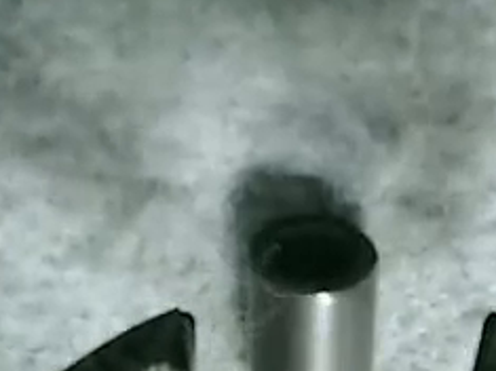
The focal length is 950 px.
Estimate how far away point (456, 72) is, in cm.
13.1
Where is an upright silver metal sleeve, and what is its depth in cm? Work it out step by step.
Position in the image: (315, 340)
Edges: (252, 343), (372, 343)
Size in pixels = 372 - 252 = 120 px
Physical size ≈ 1.7 cm
Distance = focal length * physical size / size in pixels = 950 * 1.7 / 120 = 13.5 cm
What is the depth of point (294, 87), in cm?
13.4
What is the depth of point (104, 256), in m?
0.152
